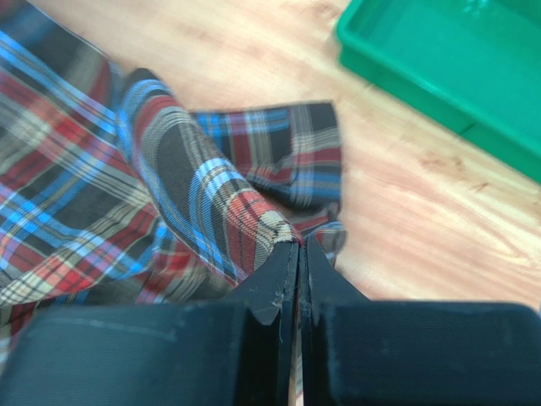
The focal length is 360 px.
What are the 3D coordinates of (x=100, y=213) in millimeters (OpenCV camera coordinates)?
(-156, 10, 348)

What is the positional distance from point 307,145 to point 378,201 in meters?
0.10

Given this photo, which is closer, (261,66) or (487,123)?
(487,123)

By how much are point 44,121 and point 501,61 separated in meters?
0.54

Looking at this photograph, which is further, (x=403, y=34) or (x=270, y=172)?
(x=403, y=34)

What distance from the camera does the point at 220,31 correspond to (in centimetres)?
43.6

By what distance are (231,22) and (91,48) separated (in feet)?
0.52

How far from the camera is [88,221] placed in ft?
1.13

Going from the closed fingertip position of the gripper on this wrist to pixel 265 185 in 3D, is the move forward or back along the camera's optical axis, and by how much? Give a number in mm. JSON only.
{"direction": "forward", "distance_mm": 227}

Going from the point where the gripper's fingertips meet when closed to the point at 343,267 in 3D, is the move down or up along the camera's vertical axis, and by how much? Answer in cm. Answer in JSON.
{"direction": "down", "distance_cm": 5.0}

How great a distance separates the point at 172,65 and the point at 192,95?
4.4cm

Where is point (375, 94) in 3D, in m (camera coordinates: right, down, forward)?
(0.127, -0.131, 0.428)

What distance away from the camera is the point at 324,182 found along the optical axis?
37.4cm

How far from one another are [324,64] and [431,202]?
20.8cm

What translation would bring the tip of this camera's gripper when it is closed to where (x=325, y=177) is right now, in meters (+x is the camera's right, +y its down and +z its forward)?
(0.045, -0.043, 0.228)

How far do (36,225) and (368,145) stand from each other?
33.9cm

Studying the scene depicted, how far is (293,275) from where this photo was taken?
0.10 metres

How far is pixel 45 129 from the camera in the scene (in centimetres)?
35.9

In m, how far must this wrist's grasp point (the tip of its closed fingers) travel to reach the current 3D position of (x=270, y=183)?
0.23

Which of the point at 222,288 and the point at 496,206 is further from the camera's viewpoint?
the point at 496,206

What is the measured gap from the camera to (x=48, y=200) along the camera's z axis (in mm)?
348

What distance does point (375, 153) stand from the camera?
0.41 metres

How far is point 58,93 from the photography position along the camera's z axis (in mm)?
364

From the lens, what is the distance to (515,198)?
15.95 inches

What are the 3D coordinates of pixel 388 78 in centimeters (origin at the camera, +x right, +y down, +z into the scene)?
(13.4, -14.1, 39.8)
